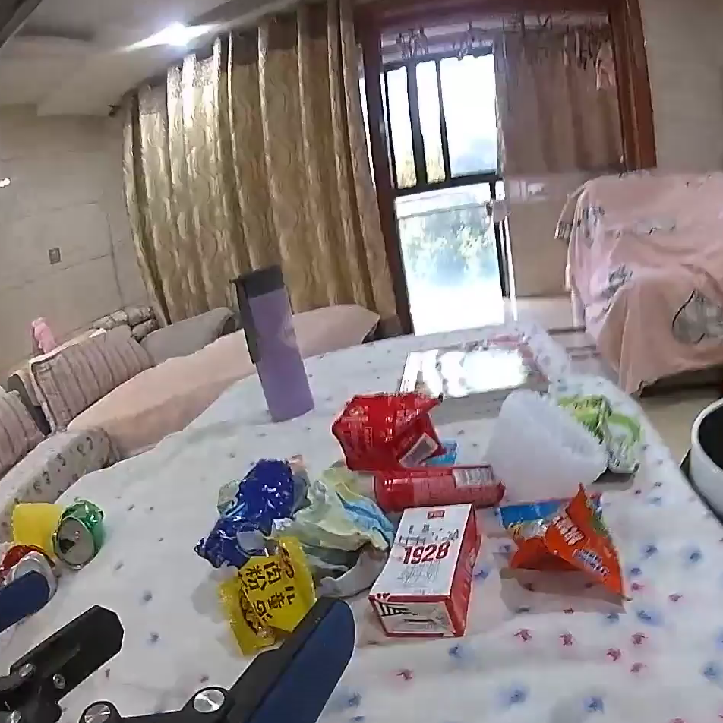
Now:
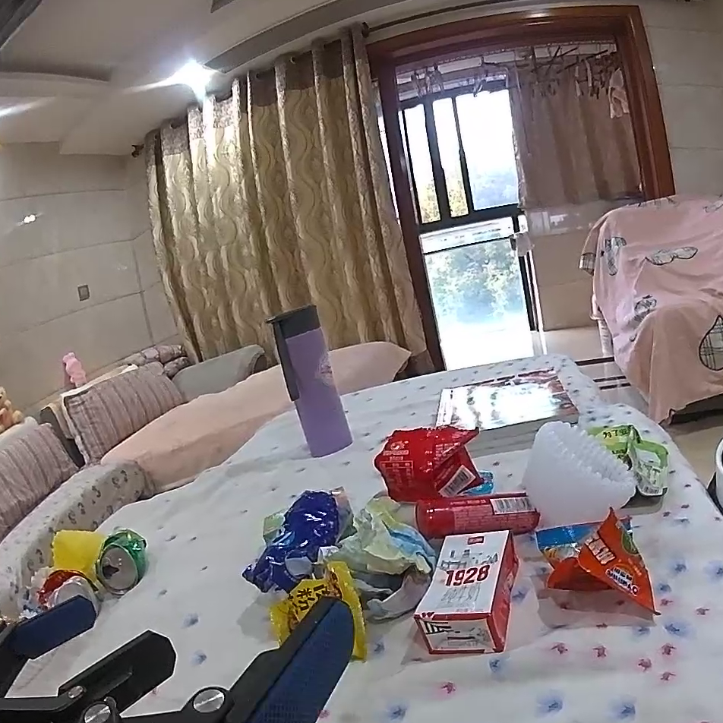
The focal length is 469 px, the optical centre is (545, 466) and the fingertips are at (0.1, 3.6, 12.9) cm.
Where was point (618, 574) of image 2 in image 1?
[586, 556]
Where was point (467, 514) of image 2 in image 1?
[428, 486]
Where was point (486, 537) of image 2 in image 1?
[447, 511]
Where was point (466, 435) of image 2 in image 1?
[429, 402]
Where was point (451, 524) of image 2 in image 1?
[410, 496]
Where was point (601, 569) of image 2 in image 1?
[569, 550]
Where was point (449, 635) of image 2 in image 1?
[406, 617]
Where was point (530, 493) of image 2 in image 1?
[495, 465]
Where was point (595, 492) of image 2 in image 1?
[563, 467]
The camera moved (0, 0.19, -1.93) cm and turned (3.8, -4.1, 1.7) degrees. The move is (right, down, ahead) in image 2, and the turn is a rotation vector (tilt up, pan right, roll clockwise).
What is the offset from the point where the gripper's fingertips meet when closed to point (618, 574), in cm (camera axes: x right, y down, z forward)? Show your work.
In image 1: (586, 556)
Lens distortion: too large to triangulate
Depth ≈ 27.2 cm
Right of the camera ≈ 4.3 cm
Down from the camera ≈ 6.5 cm
Offset = (right, down, depth) - fingertips = (4.3, 6.5, 27.2) - (0.1, 3.6, 12.9) = (4.2, 2.9, 14.3) cm
Would the fingertips close on that exact spot? no
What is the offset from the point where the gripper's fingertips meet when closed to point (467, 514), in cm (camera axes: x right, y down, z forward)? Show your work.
In image 1: (428, 486)
Lens distortion: small
Corrected for the turn = (428, 486) rotated by (-3.8, 4.1, -1.7) degrees = (464, 520)
Parallax in y = 520 - 514 = 6 px, too small to triangulate
Depth ≈ 32.8 cm
Right of the camera ≈ -5.6 cm
Down from the camera ≈ 3.4 cm
Offset = (right, down, depth) - fingertips = (-5.6, 3.4, 32.8) - (0.1, 3.6, 12.9) = (-5.7, -0.2, 19.9) cm
Would the fingertips close on that exact spot? no
